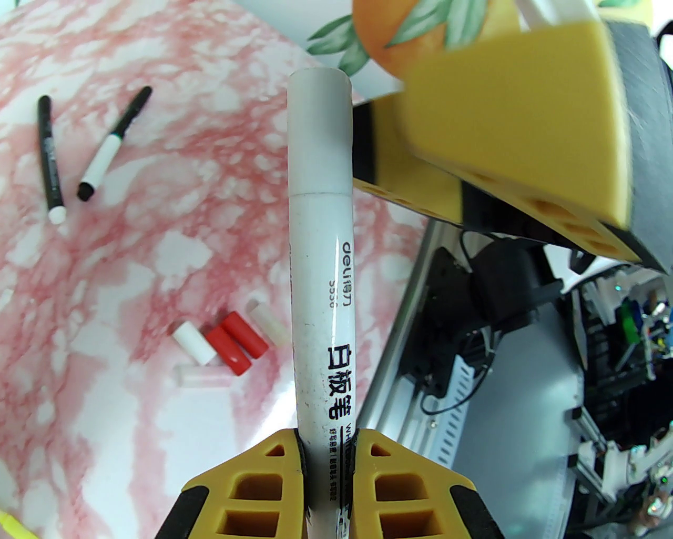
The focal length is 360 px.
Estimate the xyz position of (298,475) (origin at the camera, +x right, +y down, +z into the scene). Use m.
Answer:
(-0.006, 0.044, 0.067)

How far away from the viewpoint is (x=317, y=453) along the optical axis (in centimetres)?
7.9

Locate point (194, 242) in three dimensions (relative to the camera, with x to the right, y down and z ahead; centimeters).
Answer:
(-10.6, -2.3, 27.2)

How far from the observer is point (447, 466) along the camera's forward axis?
322 mm

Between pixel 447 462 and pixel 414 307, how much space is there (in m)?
0.181

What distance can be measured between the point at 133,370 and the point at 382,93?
553 mm

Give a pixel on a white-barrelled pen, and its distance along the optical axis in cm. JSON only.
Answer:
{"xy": [322, 316], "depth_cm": 7.6}

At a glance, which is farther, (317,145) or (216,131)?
(216,131)

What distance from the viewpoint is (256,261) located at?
11.77 inches

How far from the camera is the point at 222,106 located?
0.348 m

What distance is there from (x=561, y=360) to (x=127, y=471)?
0.752 meters

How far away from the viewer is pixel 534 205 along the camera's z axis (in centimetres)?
5.7

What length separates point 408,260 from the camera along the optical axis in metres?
0.416

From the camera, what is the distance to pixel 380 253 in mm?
392

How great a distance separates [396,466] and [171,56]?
0.450 metres

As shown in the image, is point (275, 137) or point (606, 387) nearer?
point (275, 137)

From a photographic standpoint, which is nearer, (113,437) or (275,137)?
(113,437)

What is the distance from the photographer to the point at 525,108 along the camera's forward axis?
0.041 metres
